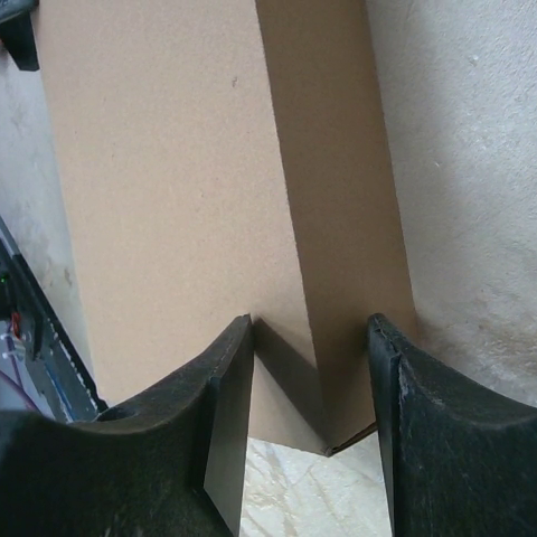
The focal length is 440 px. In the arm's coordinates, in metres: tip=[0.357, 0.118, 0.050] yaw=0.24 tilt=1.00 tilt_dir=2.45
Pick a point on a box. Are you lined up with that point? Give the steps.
Box: at (218, 123)
Going straight down, the gripper lands at: (316, 321)
Offset right in the image ≈ -0.026 m
Offset up in the image ≈ 0.066 m
Image right, in the arm's axes = (cos(yaw), sin(yaw)) = (cos(0.24), sin(0.24)) = (0.971, 0.238)
Image up, in the arm's axes = (-sin(yaw), cos(yaw)) = (-0.238, 0.971)
Move = offset right · image right + offset up · image up = -0.026 · (0.971, 0.238) + 0.066 · (-0.238, 0.971) = (-0.041, 0.058) m
Goal = tip + move = (0.357, 0.118) + (-0.041, 0.058) = (0.316, 0.176) m
Length of the move = √((-0.041)² + 0.058²) = 0.071 m
Lined up (within 0.02 m)? 0.071 ≥ 0.02, so no
